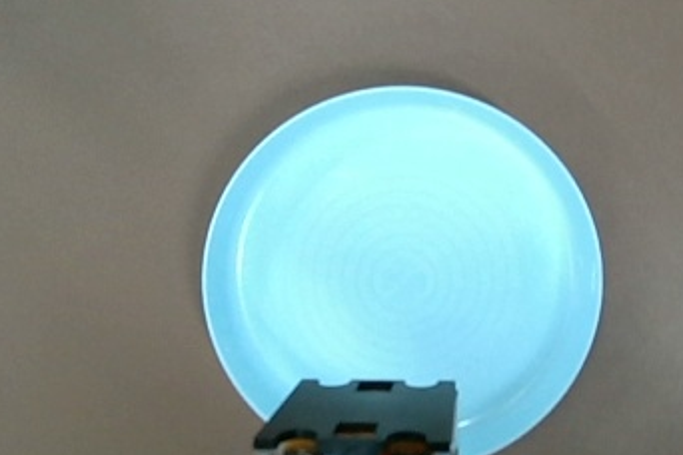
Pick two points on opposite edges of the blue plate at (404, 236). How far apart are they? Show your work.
True span: about 18.4 cm
Opposite edges: (212, 223), (599, 308)
Span in pixels = sqrt((599 - 212)^2 + (308 - 223)^2) = 396 px
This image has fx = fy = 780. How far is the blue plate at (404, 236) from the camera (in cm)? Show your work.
Depth = focal length * true span / span in pixels = 780 * 18.4 / 396 = 36.2 cm
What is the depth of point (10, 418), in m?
0.386
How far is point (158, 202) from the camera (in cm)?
36.6
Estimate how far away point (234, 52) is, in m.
0.352
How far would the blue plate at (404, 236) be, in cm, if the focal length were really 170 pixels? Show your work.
Depth = focal length * true span / span in pixels = 170 * 18.4 / 396 = 7.9 cm
